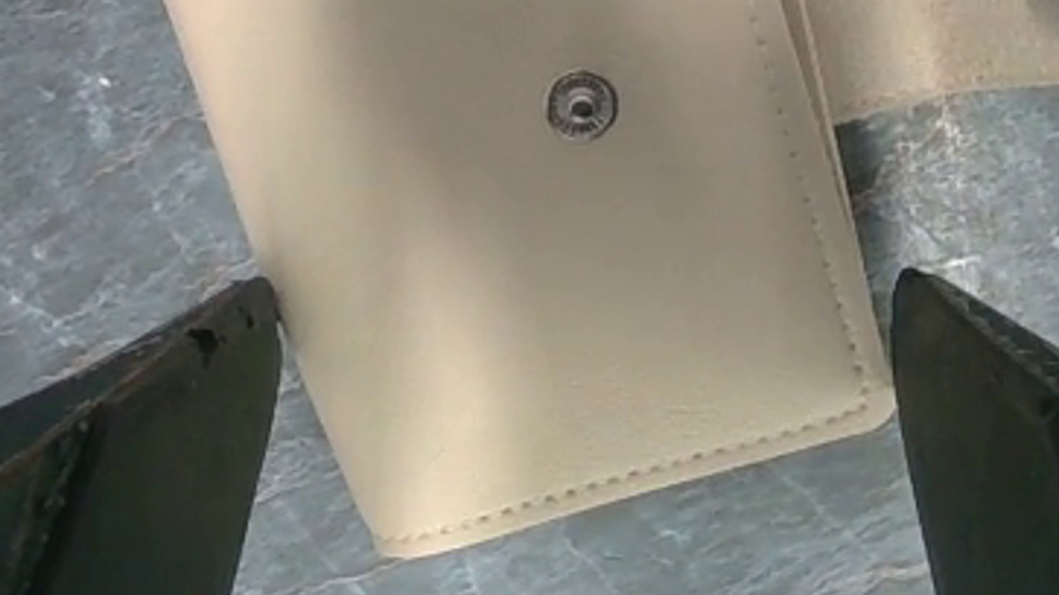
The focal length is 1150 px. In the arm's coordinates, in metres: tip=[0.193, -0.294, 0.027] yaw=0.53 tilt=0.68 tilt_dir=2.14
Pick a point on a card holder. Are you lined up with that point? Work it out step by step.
Card holder: pixel (523, 80)
Spot straight below the gripper: (582, 317)
Offset right in the picture ≈ -0.007 m
Offset up in the picture ≈ 0.032 m
Picture right, in the arm's axes = (cos(yaw), sin(yaw)) = (cos(0.53), sin(0.53)) = (0.863, 0.506)
Picture up, in the arm's axes = (-sin(yaw), cos(yaw)) = (-0.506, 0.863)
Move = offset right × picture right + offset up × picture up = -0.007 × (0.863, 0.506) + 0.032 × (-0.506, 0.863) = (-0.022, 0.024) m
Goal = tip + move = (0.193, -0.294) + (-0.022, 0.024) = (0.171, -0.270) m
Distance to move = √((-0.022)² + 0.024²) = 0.033 m
Lined up (within 0.02 m)? 0.033 ≥ 0.02, so no
